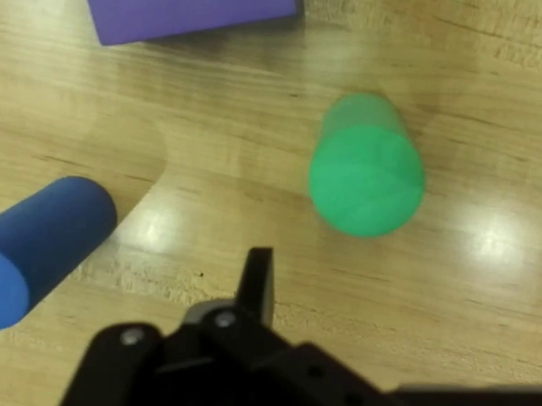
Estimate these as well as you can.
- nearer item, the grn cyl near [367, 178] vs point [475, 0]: grn cyl near [367, 178]
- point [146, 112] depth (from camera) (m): 0.249
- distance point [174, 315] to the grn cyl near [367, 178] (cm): 16.9
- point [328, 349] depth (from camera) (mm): 284
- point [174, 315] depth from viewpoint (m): 0.290
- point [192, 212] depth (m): 0.265
